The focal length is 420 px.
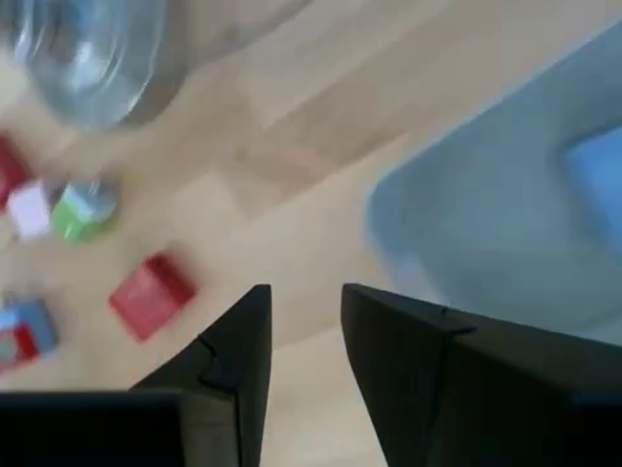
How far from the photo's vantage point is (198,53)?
273 millimetres

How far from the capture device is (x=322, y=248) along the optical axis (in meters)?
0.28

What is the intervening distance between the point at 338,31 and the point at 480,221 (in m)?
0.14

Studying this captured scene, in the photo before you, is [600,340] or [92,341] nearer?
[600,340]

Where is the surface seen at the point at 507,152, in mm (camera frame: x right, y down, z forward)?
(105, -44, 236)

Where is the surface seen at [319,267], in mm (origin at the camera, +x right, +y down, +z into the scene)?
(5, 23, 286)

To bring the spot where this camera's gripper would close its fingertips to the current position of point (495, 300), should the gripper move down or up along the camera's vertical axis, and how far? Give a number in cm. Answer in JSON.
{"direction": "down", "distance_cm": 2.1}

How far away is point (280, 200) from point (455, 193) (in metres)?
0.11

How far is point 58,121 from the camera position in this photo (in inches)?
12.69

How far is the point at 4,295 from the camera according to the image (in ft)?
1.30

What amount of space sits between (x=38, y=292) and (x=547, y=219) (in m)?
0.42

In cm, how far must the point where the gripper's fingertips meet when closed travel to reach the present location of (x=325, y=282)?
17.8

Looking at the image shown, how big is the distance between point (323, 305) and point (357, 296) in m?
0.20

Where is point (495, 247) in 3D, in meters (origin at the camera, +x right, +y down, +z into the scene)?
(0.105, 0.008, 0.250)

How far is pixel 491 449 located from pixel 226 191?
0.857 feet

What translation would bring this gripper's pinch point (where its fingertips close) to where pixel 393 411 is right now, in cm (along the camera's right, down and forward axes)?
(1.5, 1.4, -3.2)

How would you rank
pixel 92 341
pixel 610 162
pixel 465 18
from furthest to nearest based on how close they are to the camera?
1. pixel 92 341
2. pixel 465 18
3. pixel 610 162

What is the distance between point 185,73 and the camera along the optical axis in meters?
0.28

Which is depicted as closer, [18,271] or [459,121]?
[459,121]

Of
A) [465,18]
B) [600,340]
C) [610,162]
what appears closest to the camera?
[610,162]

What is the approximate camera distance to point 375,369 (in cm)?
8.5

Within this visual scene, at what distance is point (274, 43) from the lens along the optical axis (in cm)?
25.7

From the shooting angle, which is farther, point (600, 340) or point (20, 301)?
point (20, 301)

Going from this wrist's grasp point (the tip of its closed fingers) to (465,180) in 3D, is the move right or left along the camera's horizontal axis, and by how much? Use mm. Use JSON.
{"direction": "right", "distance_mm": 87}

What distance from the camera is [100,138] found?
31.4 cm

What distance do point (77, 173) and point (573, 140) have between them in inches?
13.52

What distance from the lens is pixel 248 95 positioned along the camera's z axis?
0.27 meters
